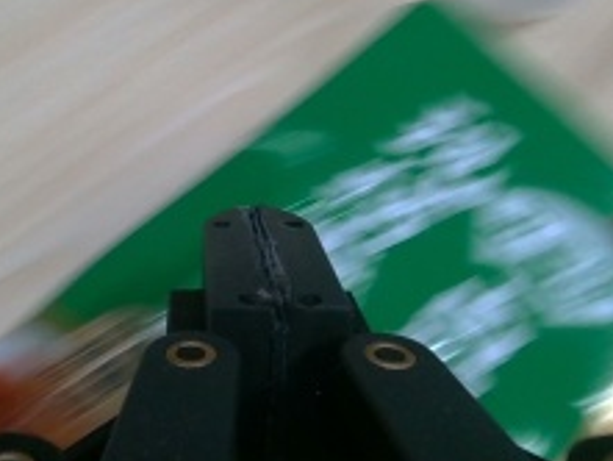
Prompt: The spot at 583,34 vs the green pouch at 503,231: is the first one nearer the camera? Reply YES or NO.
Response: NO

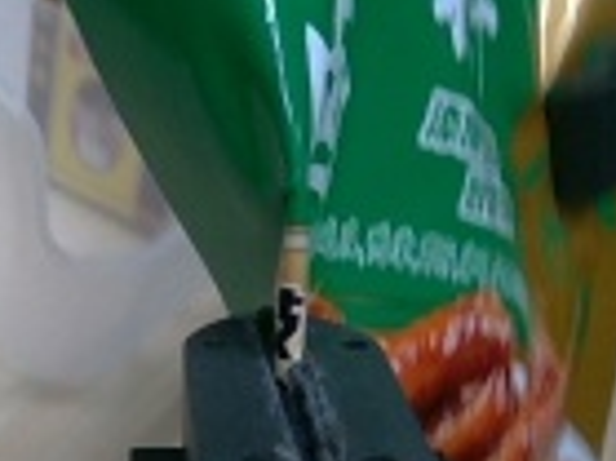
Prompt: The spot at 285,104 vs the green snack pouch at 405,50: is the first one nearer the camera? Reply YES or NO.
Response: YES

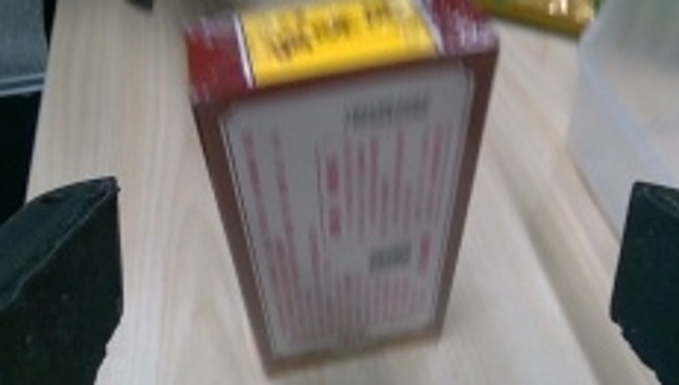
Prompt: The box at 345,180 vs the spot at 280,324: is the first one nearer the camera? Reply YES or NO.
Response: YES

